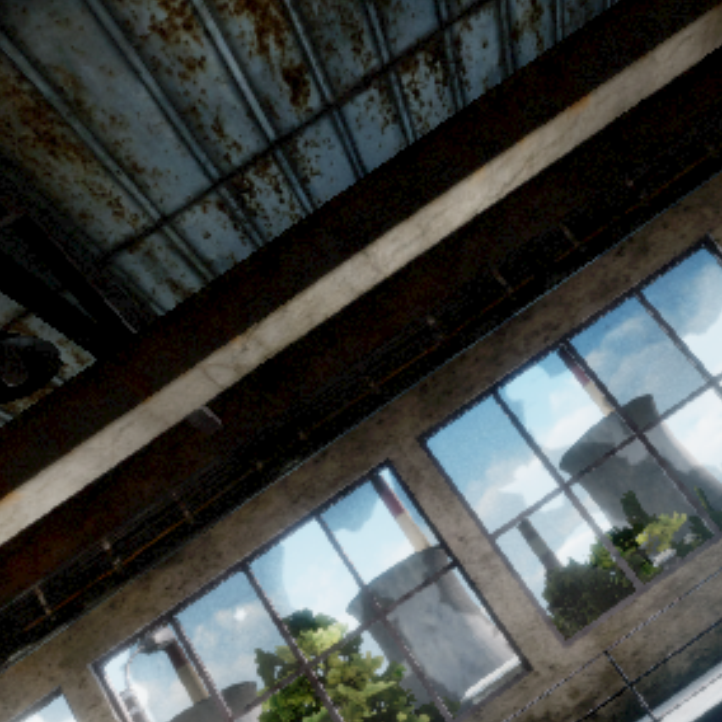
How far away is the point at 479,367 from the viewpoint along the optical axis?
855cm

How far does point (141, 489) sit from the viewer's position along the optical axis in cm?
897

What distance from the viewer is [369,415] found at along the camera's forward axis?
8.59 metres

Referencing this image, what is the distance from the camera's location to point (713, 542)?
24.0ft

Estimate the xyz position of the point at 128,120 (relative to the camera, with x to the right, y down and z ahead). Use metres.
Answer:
(-1.59, -1.62, 6.40)

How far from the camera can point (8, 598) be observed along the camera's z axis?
8.86m

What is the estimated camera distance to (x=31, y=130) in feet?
19.9

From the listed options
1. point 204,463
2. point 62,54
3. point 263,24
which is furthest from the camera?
point 204,463

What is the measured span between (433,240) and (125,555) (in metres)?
4.83

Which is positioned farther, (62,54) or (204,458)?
(204,458)

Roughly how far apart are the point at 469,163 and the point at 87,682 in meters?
6.32

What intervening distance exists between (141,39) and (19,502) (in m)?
3.19

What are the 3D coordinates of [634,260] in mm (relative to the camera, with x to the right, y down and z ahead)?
(2902, -1010, 8580)

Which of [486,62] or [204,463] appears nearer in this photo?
[486,62]

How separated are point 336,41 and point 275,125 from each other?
0.80 m

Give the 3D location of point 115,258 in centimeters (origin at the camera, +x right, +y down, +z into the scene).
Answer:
(-197, -77, 727)

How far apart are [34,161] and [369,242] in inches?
94.2

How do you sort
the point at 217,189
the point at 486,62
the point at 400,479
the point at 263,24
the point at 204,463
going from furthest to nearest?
the point at 204,463 → the point at 400,479 → the point at 486,62 → the point at 217,189 → the point at 263,24

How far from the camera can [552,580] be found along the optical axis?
22.1 meters

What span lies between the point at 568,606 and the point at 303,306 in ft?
58.6

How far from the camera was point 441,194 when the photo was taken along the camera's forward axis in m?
5.81

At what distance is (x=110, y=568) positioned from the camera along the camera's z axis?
8.60 m

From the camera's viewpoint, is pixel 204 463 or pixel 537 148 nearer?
pixel 537 148
